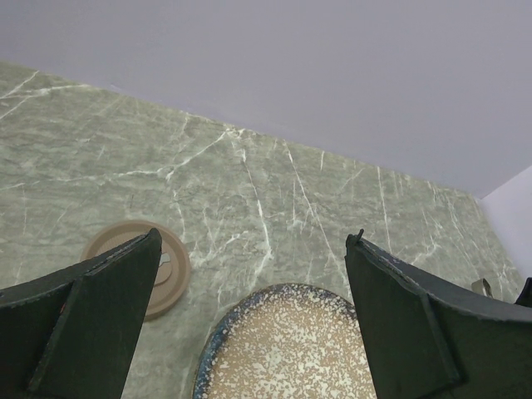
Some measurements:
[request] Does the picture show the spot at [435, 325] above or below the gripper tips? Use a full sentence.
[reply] In the picture, the spot at [435, 325] is below the gripper tips.
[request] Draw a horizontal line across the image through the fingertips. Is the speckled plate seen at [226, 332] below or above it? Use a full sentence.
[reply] The speckled plate seen at [226, 332] appears below the fingertips in the image.
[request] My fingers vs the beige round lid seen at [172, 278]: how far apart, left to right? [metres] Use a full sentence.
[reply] The horizontal offset in the image from the tool tip to the beige round lid seen at [172, 278] is 0.100 m left.
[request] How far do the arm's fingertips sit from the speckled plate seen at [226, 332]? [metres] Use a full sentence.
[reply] The gap between the jaw tips and the speckled plate seen at [226, 332] is about 0.244 m.
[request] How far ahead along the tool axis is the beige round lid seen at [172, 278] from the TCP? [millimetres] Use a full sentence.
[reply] The fingertips would come level with the beige round lid seen at [172, 278] after a forward move of 85 mm.
